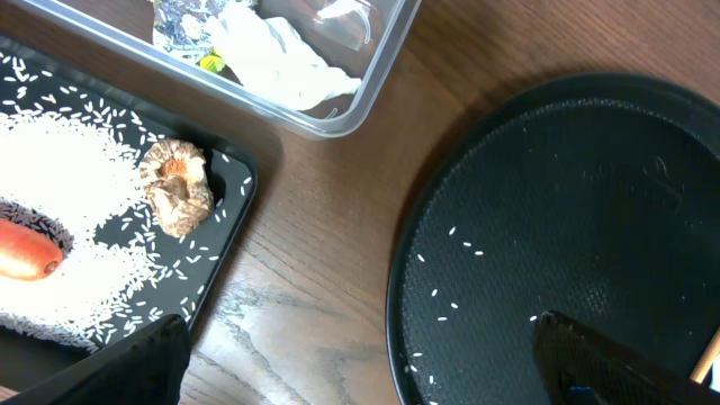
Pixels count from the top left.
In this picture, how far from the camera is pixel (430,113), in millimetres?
Roughly 283 millimetres from the viewpoint.
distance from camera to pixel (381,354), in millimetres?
It's roughly 281 millimetres from the lens.
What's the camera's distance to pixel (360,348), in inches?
The depth is 11.0 inches.
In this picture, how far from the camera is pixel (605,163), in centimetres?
Looks like 29.8 centimetres.
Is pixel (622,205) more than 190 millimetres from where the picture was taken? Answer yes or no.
Yes
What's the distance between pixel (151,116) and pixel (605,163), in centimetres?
That's roughly 35.3 centimetres.
